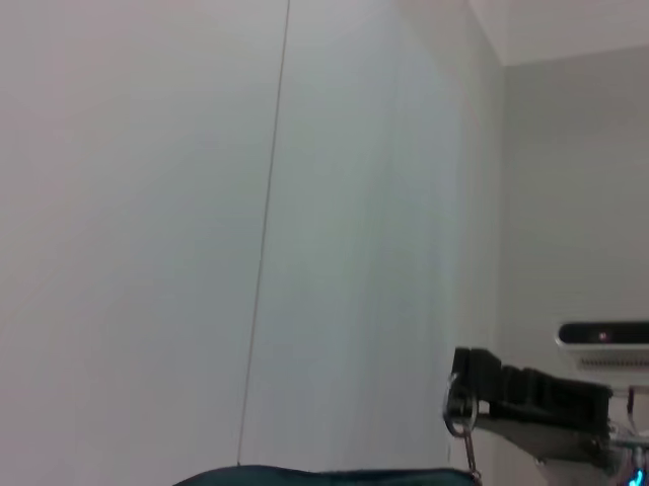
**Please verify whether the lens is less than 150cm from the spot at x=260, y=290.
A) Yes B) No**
A)

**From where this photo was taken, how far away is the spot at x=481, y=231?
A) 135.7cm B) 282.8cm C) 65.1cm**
A)

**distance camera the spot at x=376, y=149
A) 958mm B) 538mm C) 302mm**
A)

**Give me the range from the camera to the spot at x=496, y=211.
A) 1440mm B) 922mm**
A)

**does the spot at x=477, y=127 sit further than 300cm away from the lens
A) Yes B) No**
B)

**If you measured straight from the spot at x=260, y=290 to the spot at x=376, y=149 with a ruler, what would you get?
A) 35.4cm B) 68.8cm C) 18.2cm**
A)

